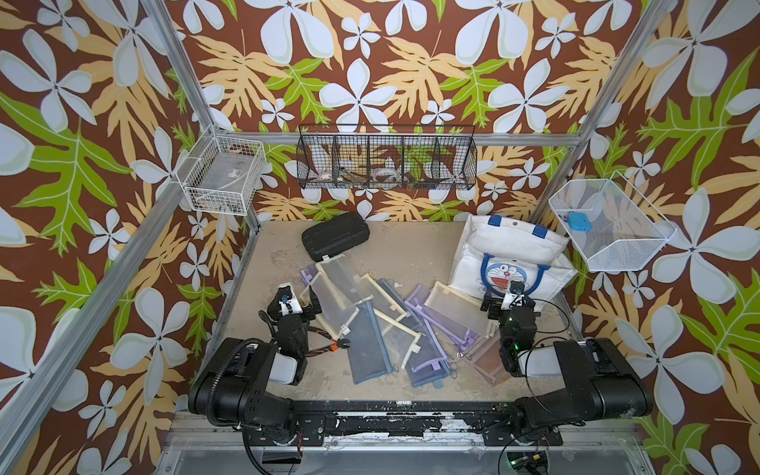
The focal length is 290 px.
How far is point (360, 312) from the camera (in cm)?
91.4
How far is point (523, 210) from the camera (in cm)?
123.1
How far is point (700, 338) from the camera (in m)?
0.599
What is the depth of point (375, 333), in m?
0.888
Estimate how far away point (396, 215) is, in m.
1.245
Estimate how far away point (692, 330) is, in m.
0.616
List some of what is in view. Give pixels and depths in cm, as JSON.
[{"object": "black hard zipper case", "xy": [350, 231], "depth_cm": 112.8}, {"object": "white hexagonal mesh basket", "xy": [612, 228], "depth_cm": 83.5}, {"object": "small blue object", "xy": [578, 221], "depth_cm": 87.3}]
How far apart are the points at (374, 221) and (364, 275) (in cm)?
30.0
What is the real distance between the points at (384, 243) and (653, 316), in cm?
82.3
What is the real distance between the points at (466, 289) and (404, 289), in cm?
22.0
